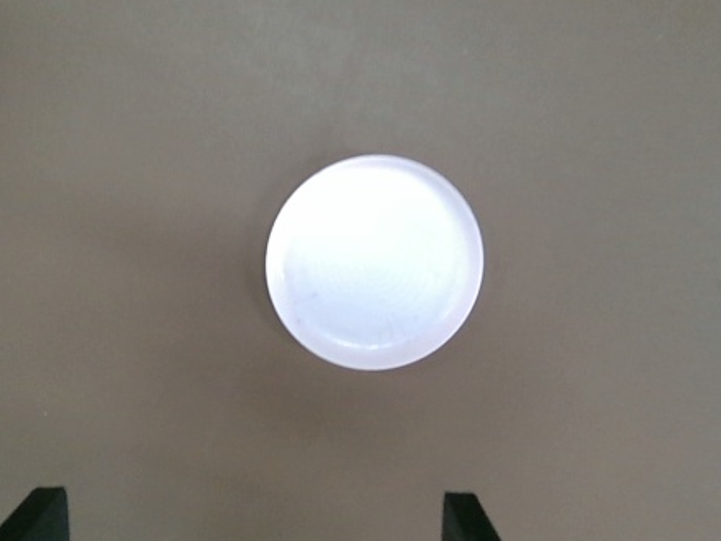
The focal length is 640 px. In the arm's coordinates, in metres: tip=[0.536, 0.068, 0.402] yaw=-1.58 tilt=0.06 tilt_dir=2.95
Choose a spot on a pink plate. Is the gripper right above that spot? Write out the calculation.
Pink plate: pixel (375, 261)
Where the gripper would land: (292, 264)
Gap right in the image ≈ 0.072 m
Gap up in the image ≈ 0.002 m
Image right, in the arm's axes = (cos(yaw), sin(yaw)) = (cos(-1.58), sin(-1.58)) = (-0.009, -1.000)
Image up, in the arm's axes = (-sin(yaw), cos(yaw)) = (1.000, -0.009)
Move = gap right × image right + gap up × image up = 0.072 × (-0.009, -1.000) + 0.002 × (1.000, -0.009) = (0.001, -0.072) m
Goal = tip + move = (0.536, 0.068) + (0.001, -0.072) = (0.537, -0.004) m
Length of the move = √(0.001² + (-0.072)²) = 0.072 m
Lined up (within 0.02 m)? 0.072 ≥ 0.02, so no
